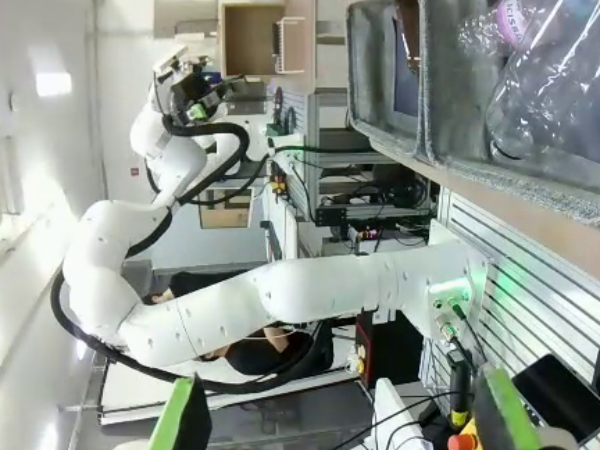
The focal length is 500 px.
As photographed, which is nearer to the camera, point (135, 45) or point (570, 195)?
point (570, 195)

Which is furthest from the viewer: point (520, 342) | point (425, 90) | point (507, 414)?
point (520, 342)

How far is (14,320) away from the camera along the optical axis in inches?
105.81

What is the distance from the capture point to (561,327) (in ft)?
2.139

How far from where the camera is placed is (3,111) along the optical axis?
9.141 ft

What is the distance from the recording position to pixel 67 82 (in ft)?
13.305

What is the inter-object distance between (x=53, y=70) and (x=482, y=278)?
155.06 inches

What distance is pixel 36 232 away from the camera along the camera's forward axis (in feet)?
10.549

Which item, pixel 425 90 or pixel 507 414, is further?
pixel 425 90

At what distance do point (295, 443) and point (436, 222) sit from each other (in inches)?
134.49

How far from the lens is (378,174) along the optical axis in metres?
2.414

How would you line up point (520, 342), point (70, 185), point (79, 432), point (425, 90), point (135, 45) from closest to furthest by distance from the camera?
point (425, 90)
point (520, 342)
point (79, 432)
point (70, 185)
point (135, 45)

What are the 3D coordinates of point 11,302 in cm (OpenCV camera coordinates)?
(-176.0, 44.2, 269.9)

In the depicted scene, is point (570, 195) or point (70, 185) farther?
point (70, 185)

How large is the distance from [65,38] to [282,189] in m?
2.824

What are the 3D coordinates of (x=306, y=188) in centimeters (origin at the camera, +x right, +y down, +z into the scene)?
(2.8, -17.1, 232.6)

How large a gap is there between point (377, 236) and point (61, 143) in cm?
282.4

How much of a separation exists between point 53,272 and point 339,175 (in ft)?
7.742

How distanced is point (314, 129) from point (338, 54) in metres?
0.915

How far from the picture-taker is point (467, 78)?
53.0cm

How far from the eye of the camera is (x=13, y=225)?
2.865 m

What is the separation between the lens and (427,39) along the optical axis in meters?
0.510

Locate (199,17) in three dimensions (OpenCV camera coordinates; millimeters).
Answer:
(-1074, -2188, 4946)
